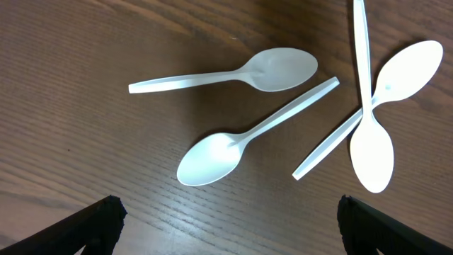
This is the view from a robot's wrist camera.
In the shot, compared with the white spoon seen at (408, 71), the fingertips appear lower.
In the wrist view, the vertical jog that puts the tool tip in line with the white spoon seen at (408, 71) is 1.1 inches up.
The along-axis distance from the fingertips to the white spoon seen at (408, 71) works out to 5.3 inches.
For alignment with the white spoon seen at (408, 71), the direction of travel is right.
